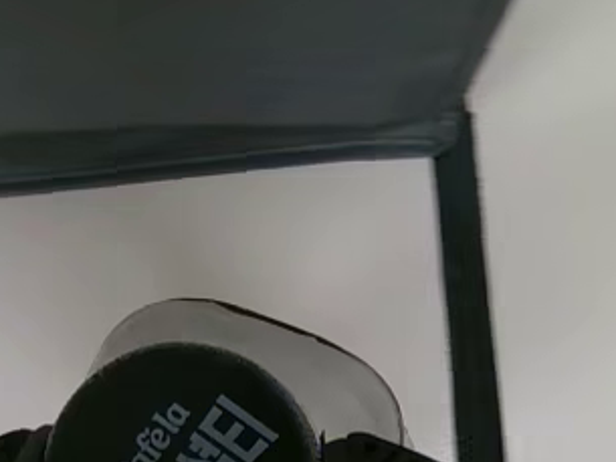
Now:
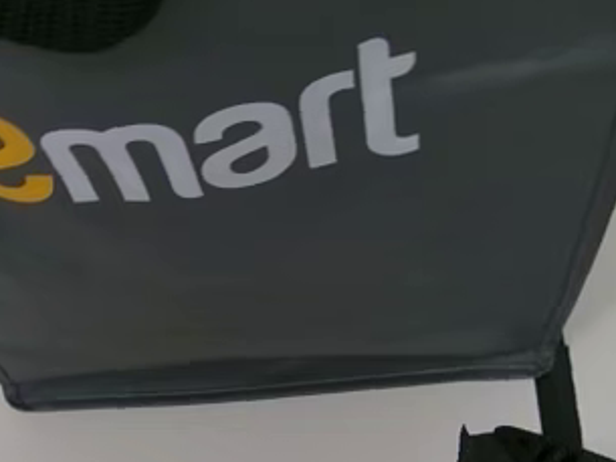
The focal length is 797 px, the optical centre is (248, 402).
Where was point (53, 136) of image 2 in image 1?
out of view
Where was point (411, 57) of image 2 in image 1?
out of view
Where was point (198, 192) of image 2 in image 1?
out of view
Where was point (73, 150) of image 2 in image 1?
out of view
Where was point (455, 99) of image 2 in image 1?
out of view
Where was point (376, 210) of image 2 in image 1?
out of view
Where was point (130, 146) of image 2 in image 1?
out of view
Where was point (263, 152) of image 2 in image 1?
out of view
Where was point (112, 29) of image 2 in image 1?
out of view
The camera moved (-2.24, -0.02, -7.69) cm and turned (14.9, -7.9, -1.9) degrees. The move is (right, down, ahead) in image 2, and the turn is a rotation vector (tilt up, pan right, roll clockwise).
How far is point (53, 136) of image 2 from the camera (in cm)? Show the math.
Match in image 1: out of view, so can't triangulate
Depth by eye ≈ 23.6 cm
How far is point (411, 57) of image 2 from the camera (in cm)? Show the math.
Match in image 1: out of view, so can't triangulate
Depth by eye ≈ 21.8 cm
